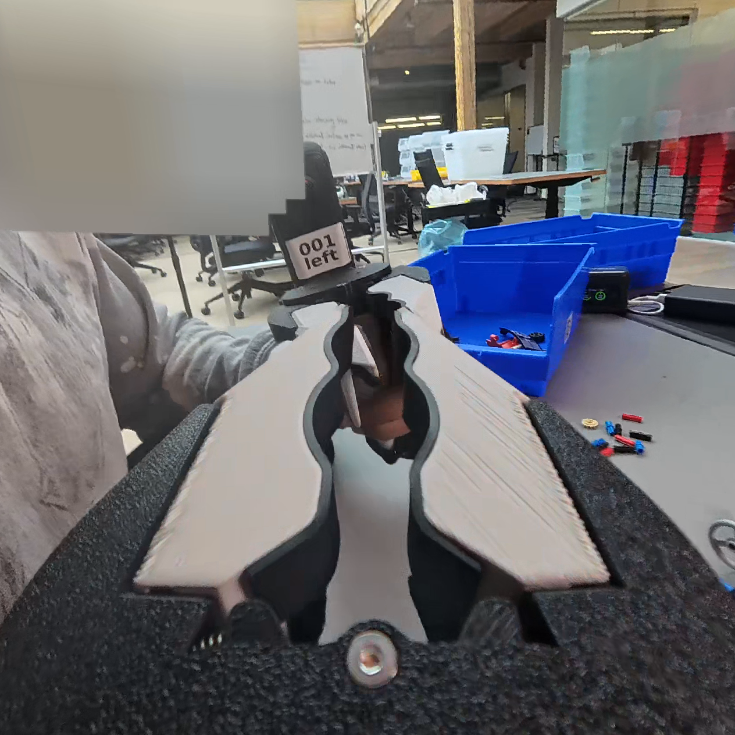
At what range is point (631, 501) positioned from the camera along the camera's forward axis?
0.074 meters

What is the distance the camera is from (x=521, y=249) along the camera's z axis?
669 millimetres

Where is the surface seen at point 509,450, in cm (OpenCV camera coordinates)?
(2.6, 1.5, 8.4)

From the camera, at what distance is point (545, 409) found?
0.310ft

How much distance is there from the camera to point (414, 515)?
0.239 ft

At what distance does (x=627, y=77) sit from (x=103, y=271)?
19.998 ft

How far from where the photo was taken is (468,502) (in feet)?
0.245

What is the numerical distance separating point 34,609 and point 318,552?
3.7 cm

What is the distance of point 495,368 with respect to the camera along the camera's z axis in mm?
452

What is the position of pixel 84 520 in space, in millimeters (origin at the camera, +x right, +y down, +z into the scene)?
(-43, 23, 73)

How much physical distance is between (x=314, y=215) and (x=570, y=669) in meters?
0.281

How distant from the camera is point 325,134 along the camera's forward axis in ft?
7.940

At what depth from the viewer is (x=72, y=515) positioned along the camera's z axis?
207 millimetres

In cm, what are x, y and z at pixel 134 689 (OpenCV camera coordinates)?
(-2.4, 3.4, 5.1)

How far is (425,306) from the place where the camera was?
0.214m
